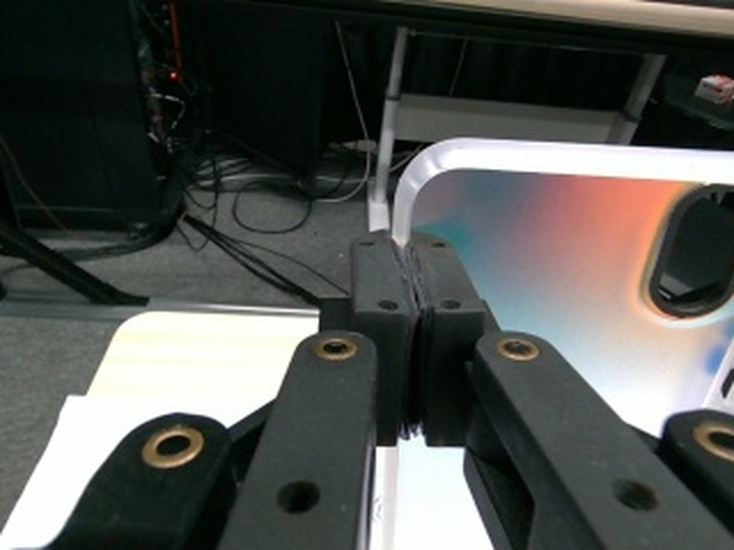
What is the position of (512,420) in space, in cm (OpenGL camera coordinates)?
(1.8, -1.8, -6.3)

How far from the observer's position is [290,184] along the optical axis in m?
1.735

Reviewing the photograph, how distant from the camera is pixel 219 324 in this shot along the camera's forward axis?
378mm

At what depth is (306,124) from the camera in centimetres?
147.4

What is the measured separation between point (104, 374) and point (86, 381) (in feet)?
2.757

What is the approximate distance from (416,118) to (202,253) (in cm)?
73.9

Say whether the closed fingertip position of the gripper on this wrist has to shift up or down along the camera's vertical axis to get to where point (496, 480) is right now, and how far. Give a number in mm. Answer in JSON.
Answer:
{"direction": "down", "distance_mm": 28}

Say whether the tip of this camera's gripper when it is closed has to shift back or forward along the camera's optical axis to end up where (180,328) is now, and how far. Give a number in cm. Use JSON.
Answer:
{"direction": "forward", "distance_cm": 26.0}

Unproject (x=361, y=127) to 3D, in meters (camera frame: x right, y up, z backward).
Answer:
(-0.020, 0.507, -1.704)

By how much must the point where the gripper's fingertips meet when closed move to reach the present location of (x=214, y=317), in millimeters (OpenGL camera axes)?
(-127, -31, -272)

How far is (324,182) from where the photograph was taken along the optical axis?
176.7 centimetres

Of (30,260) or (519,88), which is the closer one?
(30,260)

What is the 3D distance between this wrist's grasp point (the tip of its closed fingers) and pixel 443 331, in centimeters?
3.1

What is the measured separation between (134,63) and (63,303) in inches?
23.93

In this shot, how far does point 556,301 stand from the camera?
139 mm

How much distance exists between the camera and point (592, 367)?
0.153 m

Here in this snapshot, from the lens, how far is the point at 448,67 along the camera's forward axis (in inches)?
59.39

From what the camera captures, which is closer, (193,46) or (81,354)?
(81,354)

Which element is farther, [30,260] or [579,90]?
[579,90]

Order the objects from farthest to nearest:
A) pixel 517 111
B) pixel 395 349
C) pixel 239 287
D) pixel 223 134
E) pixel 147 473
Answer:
1. pixel 223 134
2. pixel 517 111
3. pixel 239 287
4. pixel 395 349
5. pixel 147 473

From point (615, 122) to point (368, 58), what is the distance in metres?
0.782

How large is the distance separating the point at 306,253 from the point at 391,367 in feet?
4.536

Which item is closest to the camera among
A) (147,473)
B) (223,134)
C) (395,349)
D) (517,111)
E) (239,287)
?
(147,473)

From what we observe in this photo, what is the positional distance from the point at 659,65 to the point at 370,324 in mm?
1610

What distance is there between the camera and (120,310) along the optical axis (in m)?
1.214

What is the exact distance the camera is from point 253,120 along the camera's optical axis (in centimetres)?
158.9

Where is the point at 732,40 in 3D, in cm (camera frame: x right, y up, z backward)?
(64.9, 41.7, -87.7)
